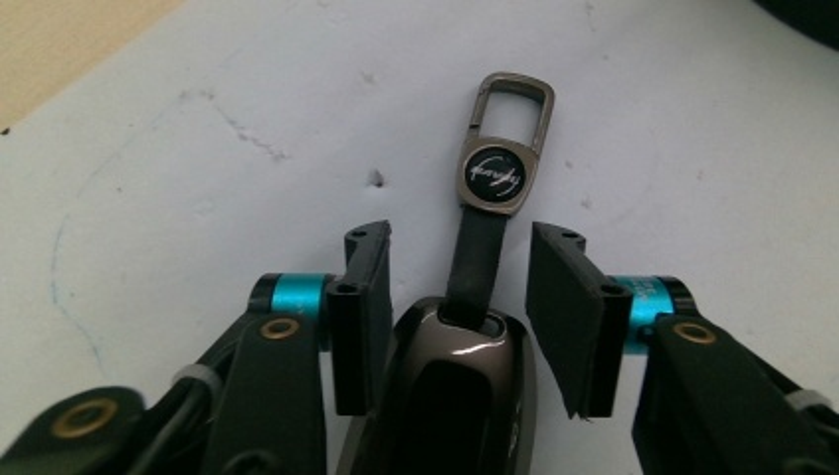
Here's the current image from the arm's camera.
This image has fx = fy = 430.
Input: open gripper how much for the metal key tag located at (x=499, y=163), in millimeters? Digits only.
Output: 20
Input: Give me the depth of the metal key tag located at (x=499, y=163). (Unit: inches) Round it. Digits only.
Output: 4
